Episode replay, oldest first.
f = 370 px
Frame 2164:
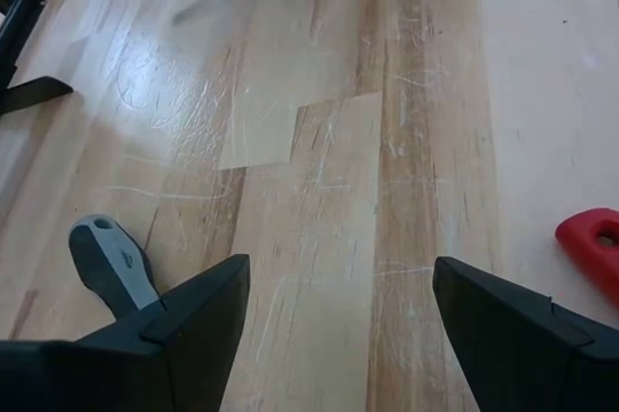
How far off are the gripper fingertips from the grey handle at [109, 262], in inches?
4.7 inches

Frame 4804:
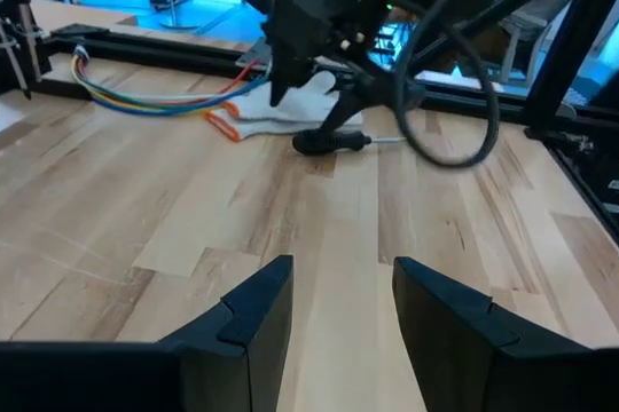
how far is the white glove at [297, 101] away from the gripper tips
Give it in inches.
15.9 inches

